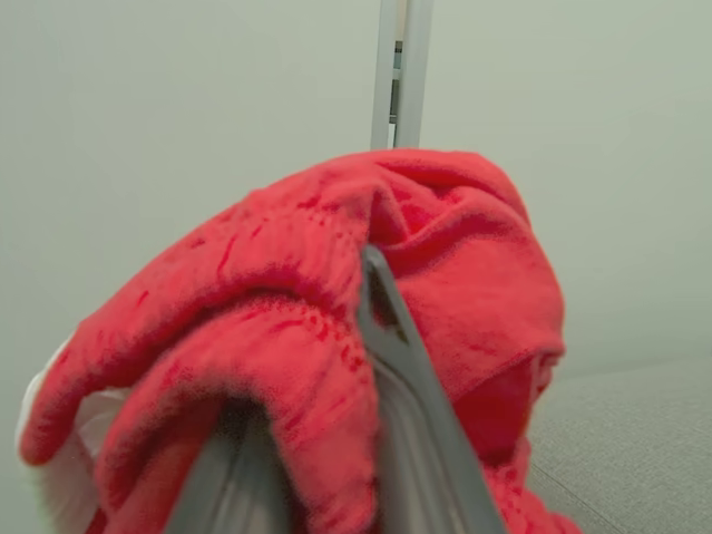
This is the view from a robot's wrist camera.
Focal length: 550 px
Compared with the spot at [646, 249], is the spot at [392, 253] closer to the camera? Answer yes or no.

Yes.

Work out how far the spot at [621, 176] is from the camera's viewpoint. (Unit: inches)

42.4 inches.

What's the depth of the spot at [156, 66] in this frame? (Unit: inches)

25.2 inches.

